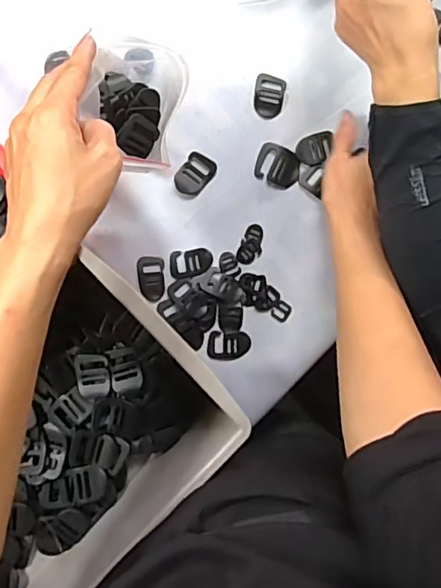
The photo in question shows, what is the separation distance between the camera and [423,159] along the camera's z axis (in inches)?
15.39

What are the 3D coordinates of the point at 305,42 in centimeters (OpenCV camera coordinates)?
(9.0, -26.3, 49.8)

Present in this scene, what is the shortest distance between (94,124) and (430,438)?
0.953 ft

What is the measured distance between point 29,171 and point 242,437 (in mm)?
264

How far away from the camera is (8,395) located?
0.283 m

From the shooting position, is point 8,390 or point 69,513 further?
point 69,513

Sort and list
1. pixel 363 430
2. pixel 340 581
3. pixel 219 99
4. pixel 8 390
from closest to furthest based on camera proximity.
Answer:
pixel 8 390, pixel 340 581, pixel 363 430, pixel 219 99

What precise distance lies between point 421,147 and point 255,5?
243 mm

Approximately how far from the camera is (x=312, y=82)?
501 millimetres

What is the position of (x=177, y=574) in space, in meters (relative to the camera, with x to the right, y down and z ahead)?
(-0.026, 0.158, 0.346)

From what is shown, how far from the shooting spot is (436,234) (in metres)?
0.416

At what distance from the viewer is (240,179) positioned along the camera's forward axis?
0.505 m

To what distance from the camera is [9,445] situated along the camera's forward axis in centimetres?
29.4

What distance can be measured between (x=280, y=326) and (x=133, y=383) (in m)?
0.154

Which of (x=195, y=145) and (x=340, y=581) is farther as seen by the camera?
(x=195, y=145)

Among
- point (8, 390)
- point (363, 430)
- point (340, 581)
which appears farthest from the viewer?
point (363, 430)

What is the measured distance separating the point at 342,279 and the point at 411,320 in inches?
2.47

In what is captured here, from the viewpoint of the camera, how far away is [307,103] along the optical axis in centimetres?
50.1

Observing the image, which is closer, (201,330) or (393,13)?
(393,13)

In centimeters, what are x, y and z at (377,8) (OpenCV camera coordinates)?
(11.9, -21.4, 35.2)

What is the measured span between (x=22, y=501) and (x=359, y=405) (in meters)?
0.312

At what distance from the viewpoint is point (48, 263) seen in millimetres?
281

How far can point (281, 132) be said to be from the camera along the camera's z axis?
19.76 inches
